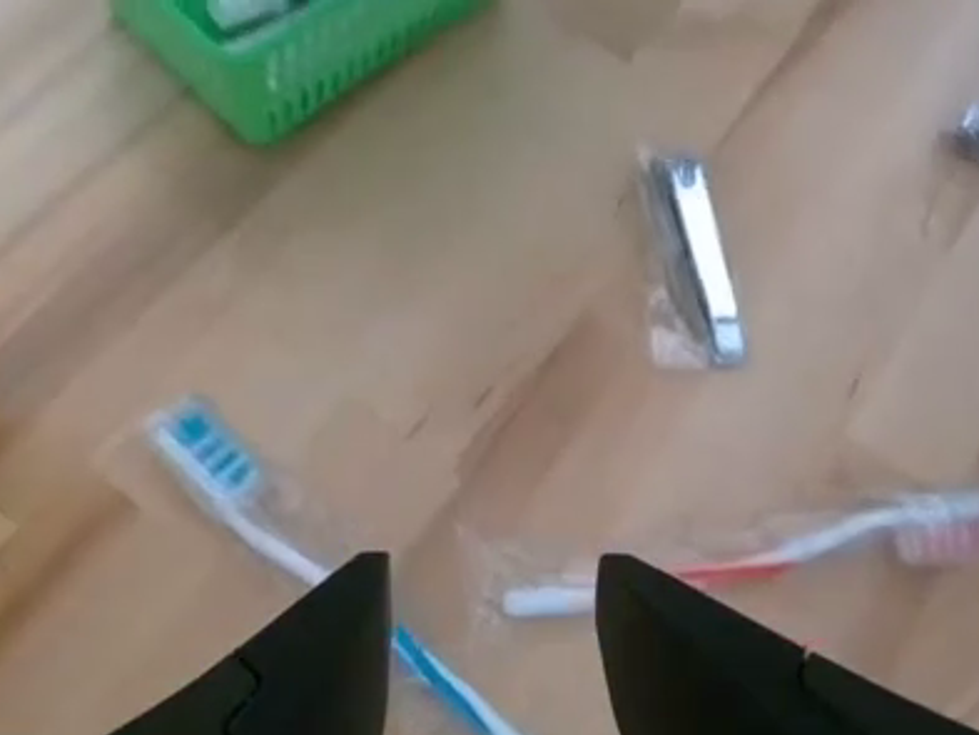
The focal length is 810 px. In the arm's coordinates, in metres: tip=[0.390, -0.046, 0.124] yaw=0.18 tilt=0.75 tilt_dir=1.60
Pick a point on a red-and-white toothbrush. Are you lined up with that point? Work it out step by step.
Red-and-white toothbrush: at (743, 569)
Spot straight below the gripper: (401, 694)
Error right in the image ≈ 0.104 m
Error up in the image ≈ 0.038 m
Image right, in the arm's axes = (cos(yaw), sin(yaw)) = (cos(0.18), sin(0.18)) = (0.984, 0.179)
Image up, in the arm's axes = (-sin(yaw), cos(yaw)) = (-0.179, 0.984)
Move = error right × image right + error up × image up = 0.104 × (0.984, 0.179) + 0.038 × (-0.179, 0.984) = (0.096, 0.056) m
Goal = tip + move = (0.390, -0.046) + (0.096, 0.056) = (0.486, 0.010) m
Length of the move = √(0.096² + 0.056²) = 0.111 m
Lined up (within 0.02 m)? 0.111 ≥ 0.02, so no
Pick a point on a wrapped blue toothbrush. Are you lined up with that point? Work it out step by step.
Wrapped blue toothbrush: at (275, 529)
Spot straight below the gripper: (401, 694)
Error right in the image ≈ -0.037 m
Error up in the image ≈ 0.046 m
Image right, in the arm's axes = (cos(yaw), sin(yaw)) = (cos(0.18), sin(0.18)) = (0.984, 0.179)
Image up, in the arm's axes = (-sin(yaw), cos(yaw)) = (-0.179, 0.984)
Move = error right × image right + error up × image up = -0.037 × (0.984, 0.179) + 0.046 × (-0.179, 0.984) = (-0.045, 0.039) m
Goal = tip + move = (0.390, -0.046) + (-0.045, 0.039) = (0.345, -0.007) m
Length of the move = √((-0.045)² + 0.039²) = 0.060 m
Lined up (within 0.02 m)? 0.060 ≥ 0.02, so no
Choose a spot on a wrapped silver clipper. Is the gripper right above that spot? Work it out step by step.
Wrapped silver clipper: at (691, 250)
Spot straight below the gripper: (401, 694)
Error right in the image ≈ 0.097 m
Error up in the image ≈ 0.147 m
Image right, in the arm's axes = (cos(yaw), sin(yaw)) = (cos(0.18), sin(0.18)) = (0.984, 0.179)
Image up, in the arm's axes = (-sin(yaw), cos(yaw)) = (-0.179, 0.984)
Move = error right × image right + error up × image up = 0.097 × (0.984, 0.179) + 0.147 × (-0.179, 0.984) = (0.069, 0.162) m
Goal = tip + move = (0.390, -0.046) + (0.069, 0.162) = (0.459, 0.116) m
Length of the move = √(0.069² + 0.162²) = 0.176 m
Lined up (within 0.02 m)? 0.176 ≥ 0.02, so no
